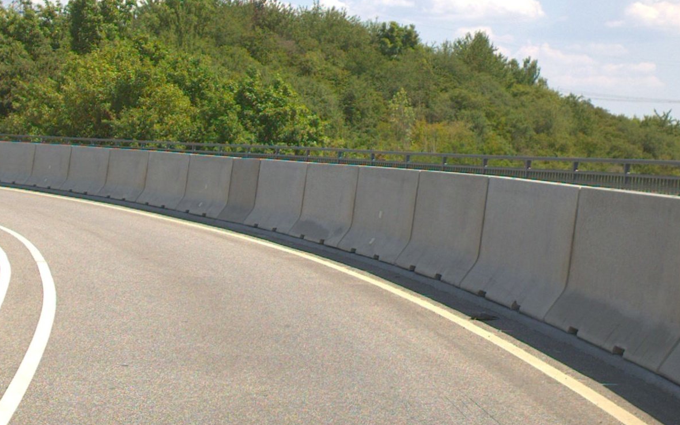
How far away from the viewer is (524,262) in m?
18.4

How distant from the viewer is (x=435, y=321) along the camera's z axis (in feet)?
57.0

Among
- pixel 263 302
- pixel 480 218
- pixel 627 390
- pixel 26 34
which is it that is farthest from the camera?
pixel 26 34

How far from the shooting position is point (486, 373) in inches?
537

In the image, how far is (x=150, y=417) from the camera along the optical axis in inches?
440

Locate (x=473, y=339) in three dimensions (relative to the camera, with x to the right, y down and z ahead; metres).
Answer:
(1.06, 1.00, 15.76)

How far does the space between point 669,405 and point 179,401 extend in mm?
2960

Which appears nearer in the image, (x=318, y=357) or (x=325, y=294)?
(x=318, y=357)

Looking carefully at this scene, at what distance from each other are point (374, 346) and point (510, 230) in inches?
170

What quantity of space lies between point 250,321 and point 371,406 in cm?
531

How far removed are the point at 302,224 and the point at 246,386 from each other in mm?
18044

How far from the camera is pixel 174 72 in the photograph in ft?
213

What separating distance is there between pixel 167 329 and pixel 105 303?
252 centimetres

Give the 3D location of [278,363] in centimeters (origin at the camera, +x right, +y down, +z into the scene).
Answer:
(-44, 106, 1396)

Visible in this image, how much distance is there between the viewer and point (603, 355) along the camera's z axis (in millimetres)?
14534

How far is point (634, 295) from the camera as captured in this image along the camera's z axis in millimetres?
14534

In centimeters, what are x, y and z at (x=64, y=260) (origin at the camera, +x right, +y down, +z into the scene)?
(-345, 60, 2464)

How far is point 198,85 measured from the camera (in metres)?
67.1

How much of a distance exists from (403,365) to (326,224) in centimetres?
1529

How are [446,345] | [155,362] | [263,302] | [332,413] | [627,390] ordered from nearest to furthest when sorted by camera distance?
[332,413]
[627,390]
[155,362]
[446,345]
[263,302]

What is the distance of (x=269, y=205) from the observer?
3360 cm

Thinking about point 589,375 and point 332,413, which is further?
point 589,375
